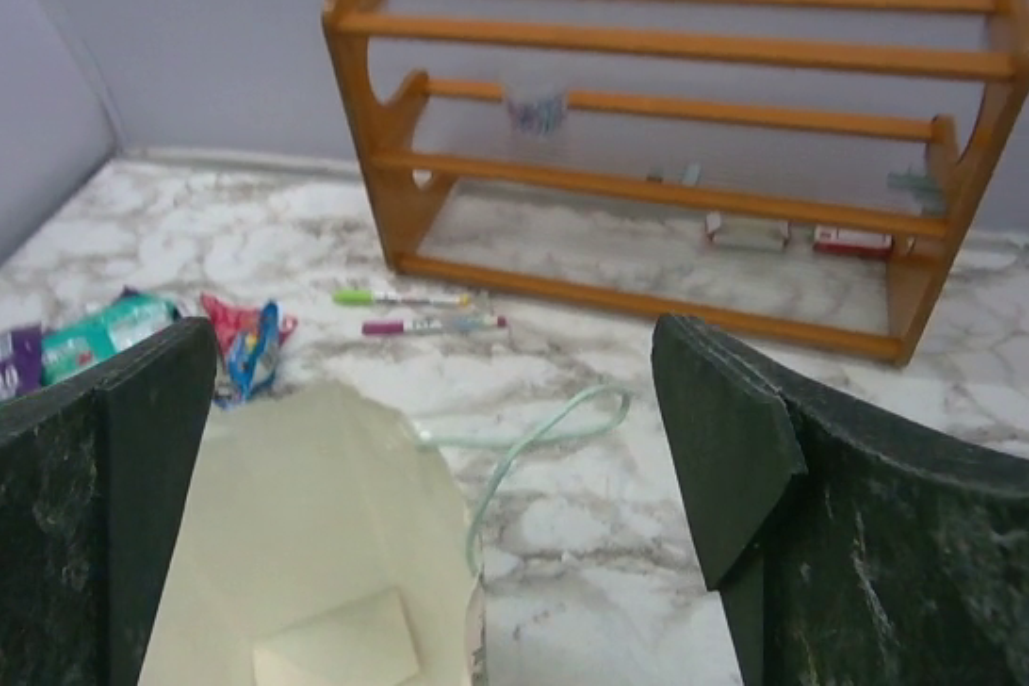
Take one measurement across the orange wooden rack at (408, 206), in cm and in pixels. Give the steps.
Physical size: about 48.6 cm
Edges: (358, 153), (991, 174)
Size in the image = sqrt((991 - 358)^2 + (174 - 153)^2) = 633 px
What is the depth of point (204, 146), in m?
1.024
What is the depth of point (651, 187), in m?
0.606
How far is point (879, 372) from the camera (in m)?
0.633
